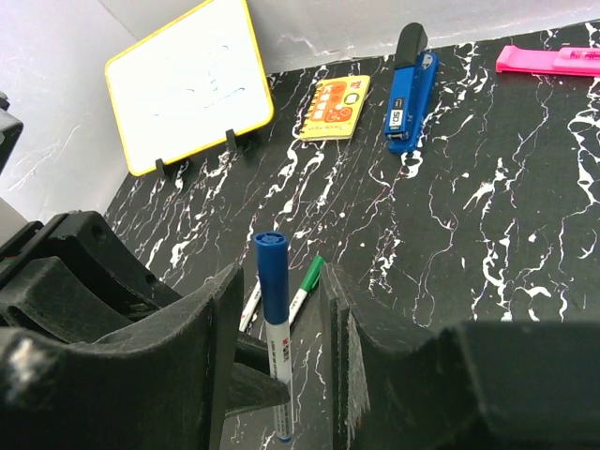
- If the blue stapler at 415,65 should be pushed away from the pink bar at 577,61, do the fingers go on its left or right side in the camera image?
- Right.
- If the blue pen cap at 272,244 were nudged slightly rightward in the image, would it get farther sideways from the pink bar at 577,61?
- No.
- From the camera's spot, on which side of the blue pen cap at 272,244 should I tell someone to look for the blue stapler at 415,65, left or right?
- Right.
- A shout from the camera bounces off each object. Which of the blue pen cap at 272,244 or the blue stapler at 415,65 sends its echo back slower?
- The blue stapler.
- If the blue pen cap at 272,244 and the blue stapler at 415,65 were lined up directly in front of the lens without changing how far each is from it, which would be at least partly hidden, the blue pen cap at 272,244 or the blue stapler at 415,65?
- The blue stapler.
